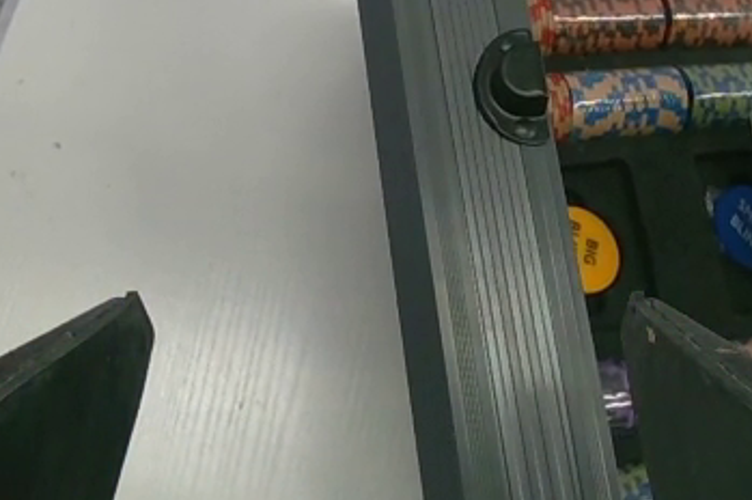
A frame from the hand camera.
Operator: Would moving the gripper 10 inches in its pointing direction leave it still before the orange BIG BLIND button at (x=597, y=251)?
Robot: No.
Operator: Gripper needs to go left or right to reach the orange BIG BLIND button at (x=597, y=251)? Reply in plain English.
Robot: The side of the gripper that the orange BIG BLIND button at (x=597, y=251) is on is the right.
